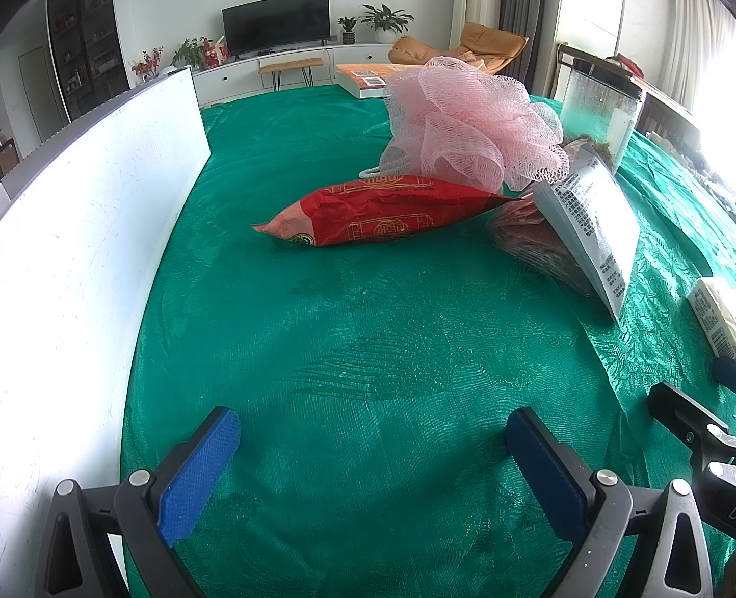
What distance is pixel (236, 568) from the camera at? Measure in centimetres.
7

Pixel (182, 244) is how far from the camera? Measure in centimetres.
18

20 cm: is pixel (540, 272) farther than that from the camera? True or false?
False.

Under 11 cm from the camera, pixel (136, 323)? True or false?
False.

